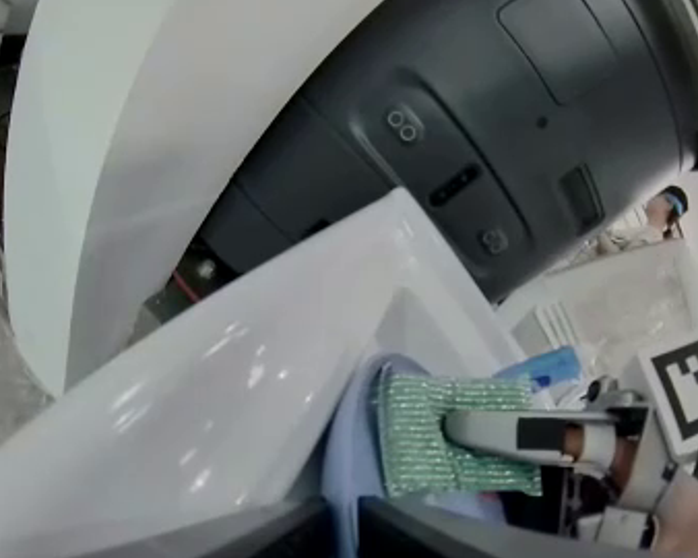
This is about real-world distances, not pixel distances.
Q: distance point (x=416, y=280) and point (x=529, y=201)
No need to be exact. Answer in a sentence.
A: The direct distance between point (x=416, y=280) and point (x=529, y=201) works out to 0.30 metres.
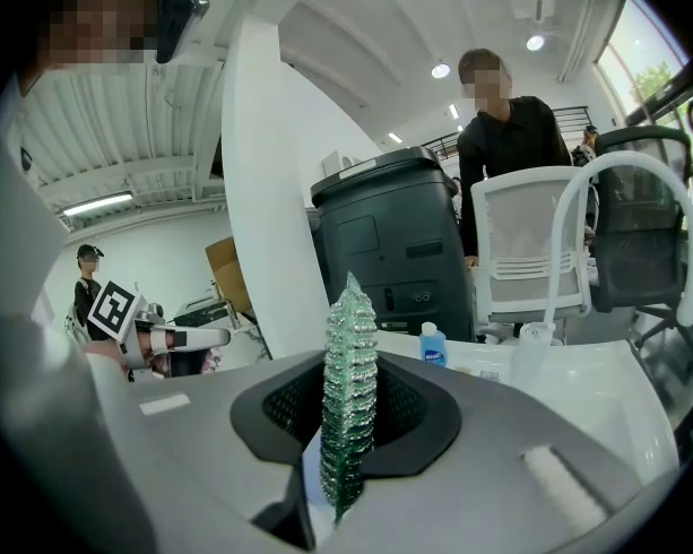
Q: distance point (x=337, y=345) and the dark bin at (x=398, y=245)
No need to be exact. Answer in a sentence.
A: The direct distance between point (x=337, y=345) and the dark bin at (x=398, y=245) works out to 0.51 metres.
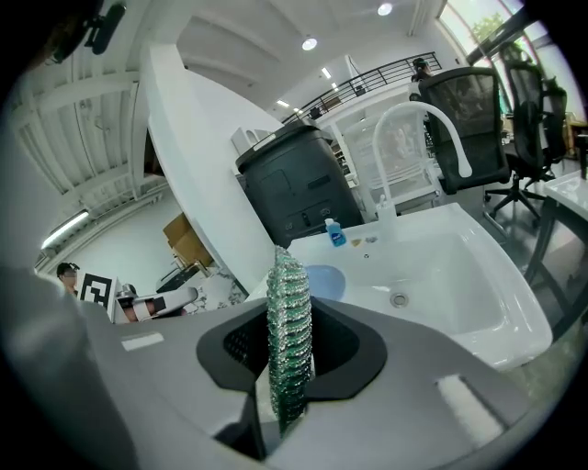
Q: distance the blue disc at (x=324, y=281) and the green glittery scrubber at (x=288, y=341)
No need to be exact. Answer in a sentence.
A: The direct distance between the blue disc at (x=324, y=281) and the green glittery scrubber at (x=288, y=341) works out to 0.38 metres.
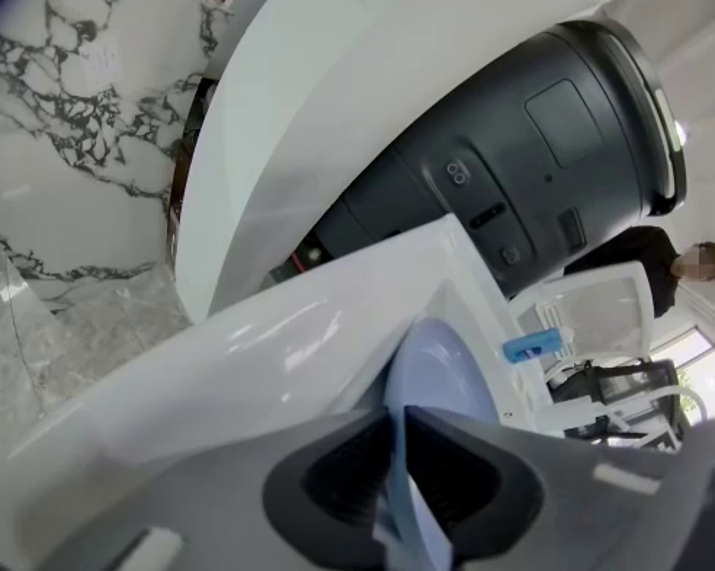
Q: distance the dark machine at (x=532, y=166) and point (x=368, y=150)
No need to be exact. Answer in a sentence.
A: The direct distance between the dark machine at (x=532, y=166) and point (x=368, y=150) works out to 0.33 metres.
